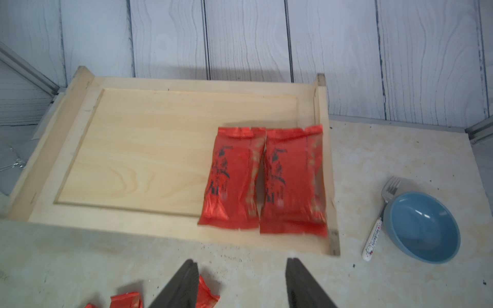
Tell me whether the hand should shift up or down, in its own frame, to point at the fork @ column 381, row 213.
down
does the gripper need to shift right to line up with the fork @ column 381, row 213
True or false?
true
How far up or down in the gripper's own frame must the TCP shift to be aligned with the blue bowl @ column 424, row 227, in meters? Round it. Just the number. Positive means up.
-0.17
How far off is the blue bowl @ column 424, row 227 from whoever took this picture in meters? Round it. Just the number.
0.34
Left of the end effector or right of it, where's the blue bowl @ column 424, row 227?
right
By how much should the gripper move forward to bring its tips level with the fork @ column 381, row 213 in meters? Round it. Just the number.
0.22
